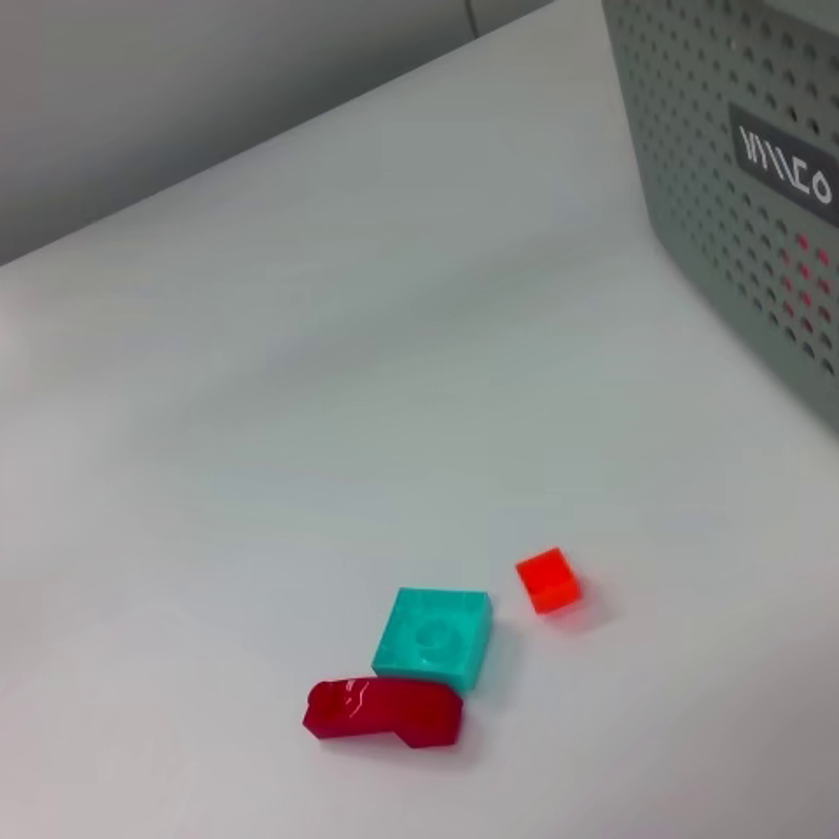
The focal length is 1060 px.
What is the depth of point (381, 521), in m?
0.392
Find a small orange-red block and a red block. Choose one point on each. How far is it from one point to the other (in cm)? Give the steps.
Small orange-red block: at (546, 575), depth ≈ 33.4 cm
Red block: at (422, 712), depth ≈ 31.4 cm
Gap across the image ≈ 5.5 cm
Depth gap = 33.4 - 31.4 = 2.0 cm
Distance = sqrt(gap across the image^2 + depth gap^2) = sqrt(5.5^2 + 2.0^2) = 5.9 cm
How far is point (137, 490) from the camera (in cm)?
45.8
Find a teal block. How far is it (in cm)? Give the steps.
Position in the image: (437, 630)
Edges: (387, 624), (485, 645)
Size in the image = sqrt((485 - 387)^2 + (645 - 624)^2) = 100 px
Real size ≈ 3.3 cm
Depth = focal length * real size / size in the image = 1060 * 3.3 / 100 = 35.0 cm
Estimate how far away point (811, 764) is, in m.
0.274
